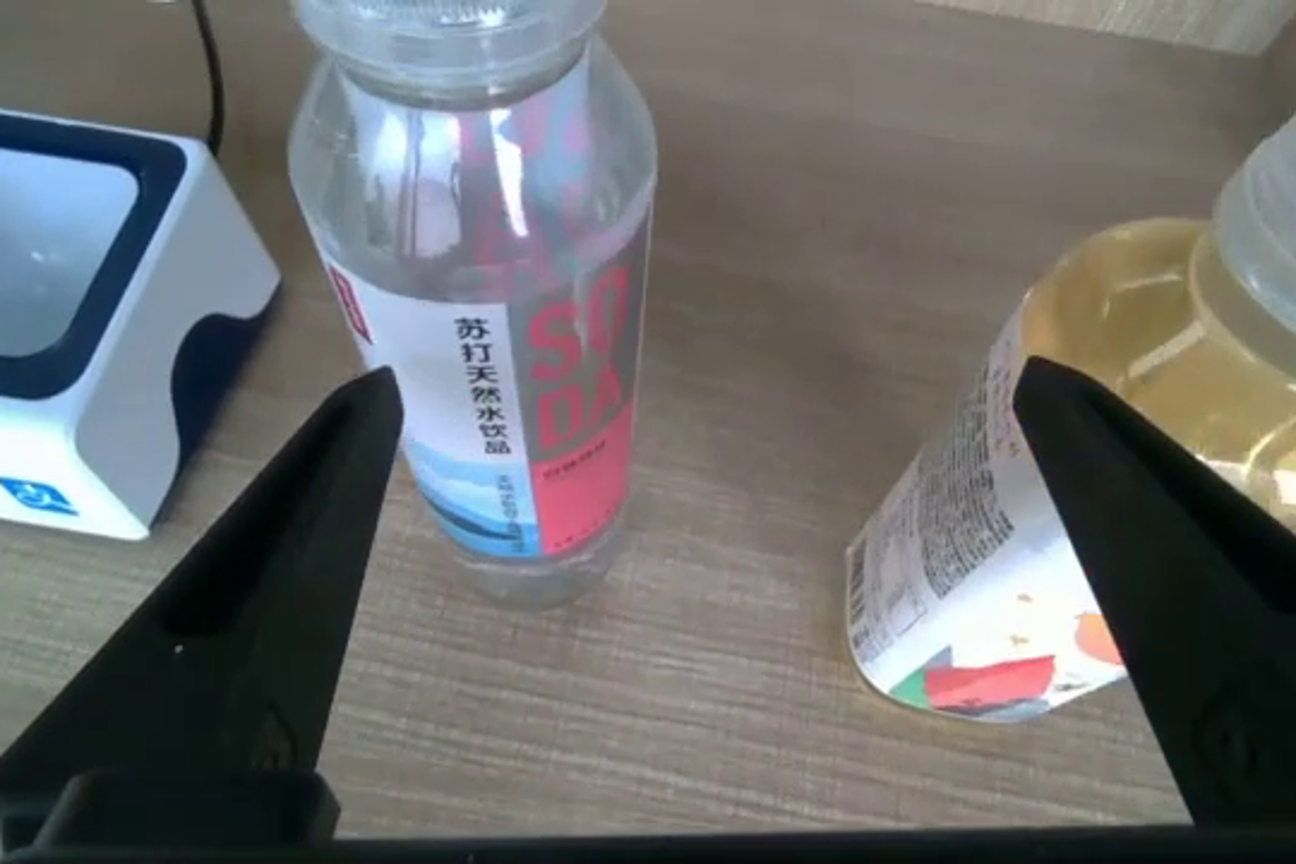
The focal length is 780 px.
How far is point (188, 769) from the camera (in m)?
0.06
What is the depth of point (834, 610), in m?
0.25
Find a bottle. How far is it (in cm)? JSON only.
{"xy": [471, 142], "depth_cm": 11.5}
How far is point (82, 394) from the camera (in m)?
0.21
